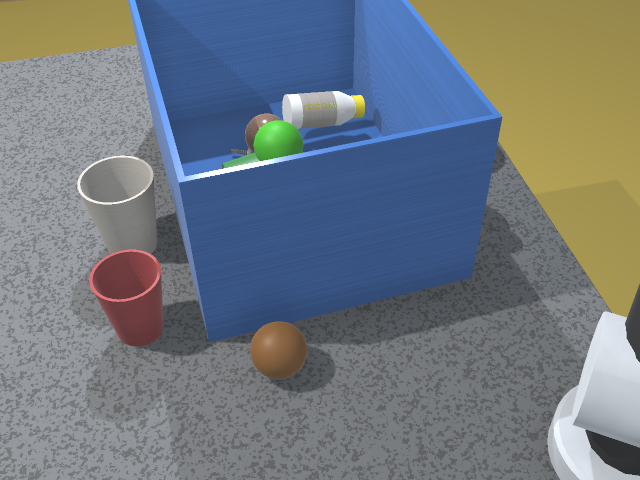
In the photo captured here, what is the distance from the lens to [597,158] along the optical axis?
231.6 cm

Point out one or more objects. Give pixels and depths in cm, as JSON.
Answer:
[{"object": "cup", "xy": [127, 215], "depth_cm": 81.4}, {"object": "ball", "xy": [278, 350], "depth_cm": 72.1}]

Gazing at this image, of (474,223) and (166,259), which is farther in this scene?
(166,259)

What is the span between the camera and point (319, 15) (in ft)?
3.34

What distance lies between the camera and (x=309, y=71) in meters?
1.07

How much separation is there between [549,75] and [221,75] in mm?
1891

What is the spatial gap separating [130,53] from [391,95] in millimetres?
470

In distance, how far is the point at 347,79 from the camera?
1102 mm

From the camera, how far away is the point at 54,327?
0.81 m

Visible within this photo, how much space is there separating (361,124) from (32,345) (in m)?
0.52

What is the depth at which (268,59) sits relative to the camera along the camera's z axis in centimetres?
104.0

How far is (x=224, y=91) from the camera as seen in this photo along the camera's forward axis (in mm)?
1054

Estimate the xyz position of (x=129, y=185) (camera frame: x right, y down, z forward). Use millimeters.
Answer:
(-220, -63, 874)

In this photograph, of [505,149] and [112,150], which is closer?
[112,150]

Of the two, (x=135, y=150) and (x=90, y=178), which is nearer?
(x=90, y=178)

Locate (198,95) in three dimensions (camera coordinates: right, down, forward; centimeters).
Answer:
(-16.8, -20.0, 104.6)

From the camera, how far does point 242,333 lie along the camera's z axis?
2.619 feet

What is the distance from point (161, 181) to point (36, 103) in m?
0.27
